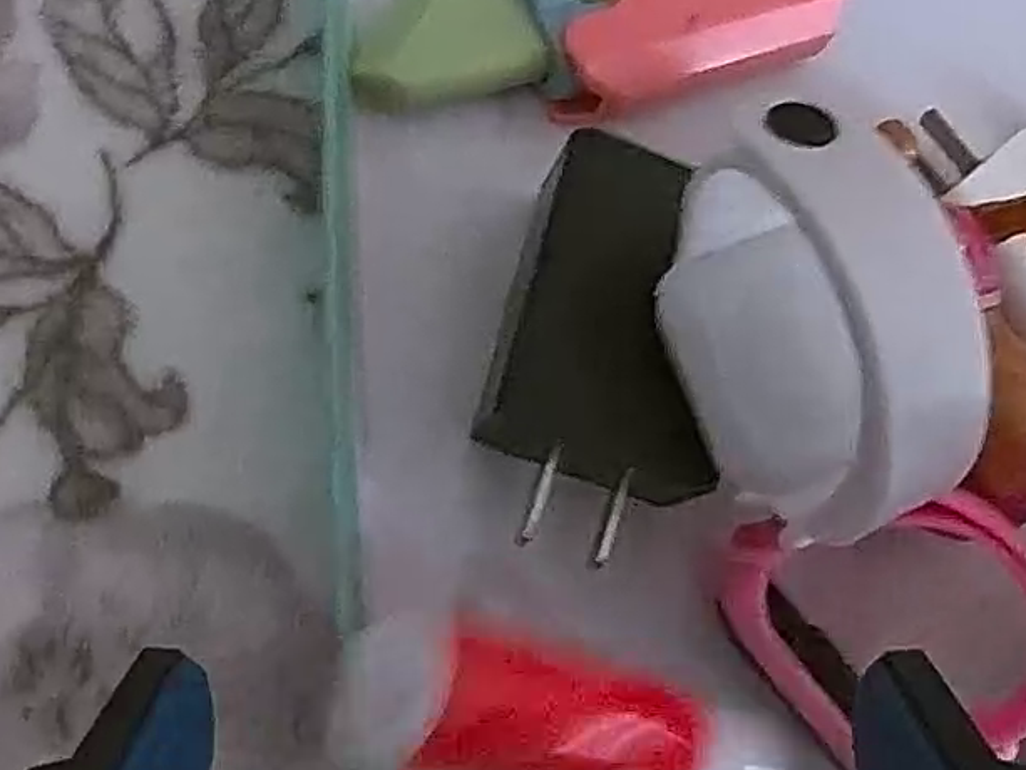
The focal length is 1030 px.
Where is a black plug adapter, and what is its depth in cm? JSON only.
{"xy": [583, 318], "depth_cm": 15.7}
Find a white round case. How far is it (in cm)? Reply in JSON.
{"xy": [800, 335], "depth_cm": 12.7}
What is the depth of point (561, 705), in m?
0.14
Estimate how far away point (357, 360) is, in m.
0.17
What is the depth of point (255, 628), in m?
0.16
